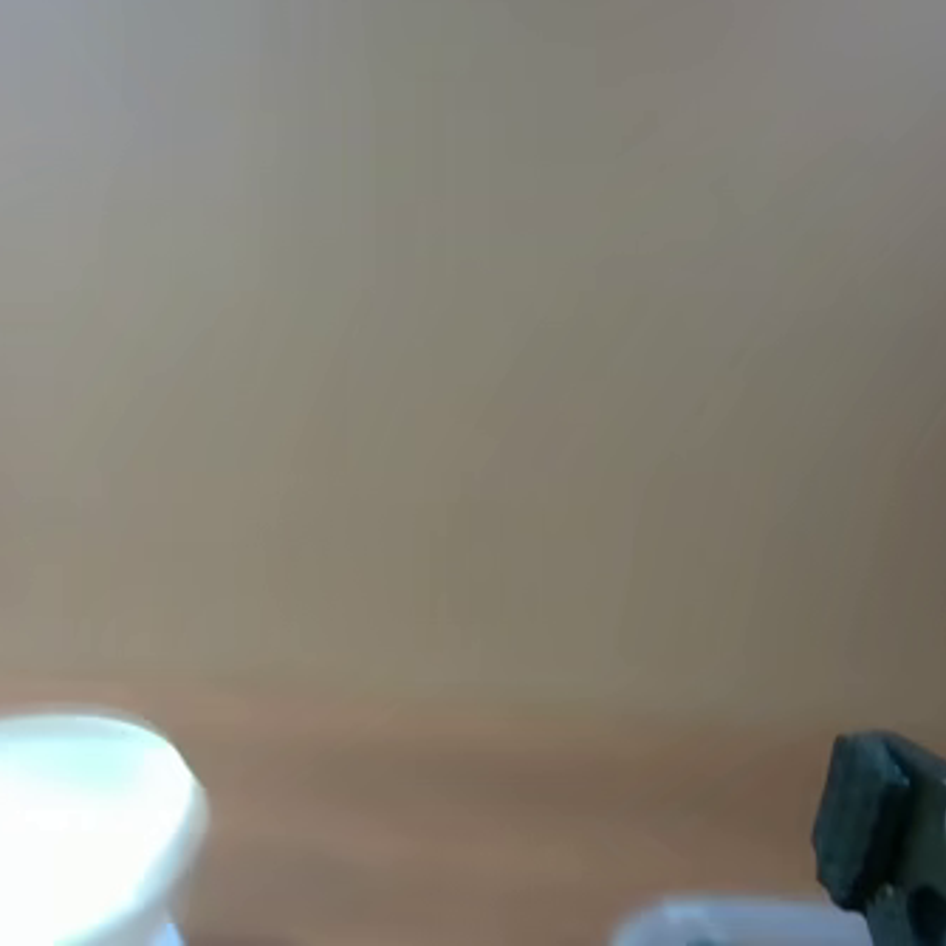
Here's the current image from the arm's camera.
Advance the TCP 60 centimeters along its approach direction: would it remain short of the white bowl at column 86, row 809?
No

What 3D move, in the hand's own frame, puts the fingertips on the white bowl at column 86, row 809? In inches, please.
In the end effector's own frame, reaching the white bowl at column 86, row 809 takes a move of 6.0 inches left, 10.5 inches down and 9.7 inches forward.

